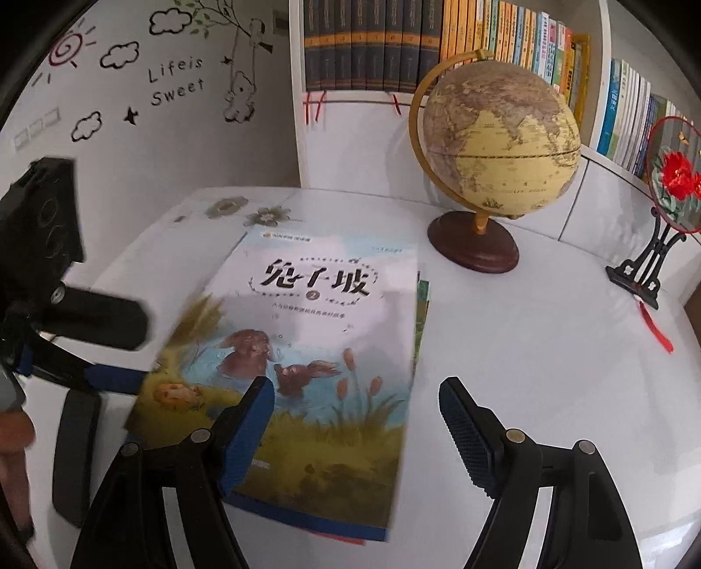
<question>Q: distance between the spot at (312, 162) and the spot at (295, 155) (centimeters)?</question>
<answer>about 237.3 cm</answer>
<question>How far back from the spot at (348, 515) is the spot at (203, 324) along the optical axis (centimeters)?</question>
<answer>about 7.1 cm</answer>
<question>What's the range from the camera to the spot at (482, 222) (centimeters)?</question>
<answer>about 32.2 cm</answer>
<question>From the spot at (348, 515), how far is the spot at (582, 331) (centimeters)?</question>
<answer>about 32.6 cm</answer>
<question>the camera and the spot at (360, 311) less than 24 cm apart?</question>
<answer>yes</answer>
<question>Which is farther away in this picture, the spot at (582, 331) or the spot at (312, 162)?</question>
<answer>the spot at (312, 162)</answer>
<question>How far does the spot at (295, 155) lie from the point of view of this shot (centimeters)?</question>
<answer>about 234.7 cm</answer>
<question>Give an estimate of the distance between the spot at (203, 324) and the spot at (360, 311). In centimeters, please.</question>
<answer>about 11.4 cm</answer>
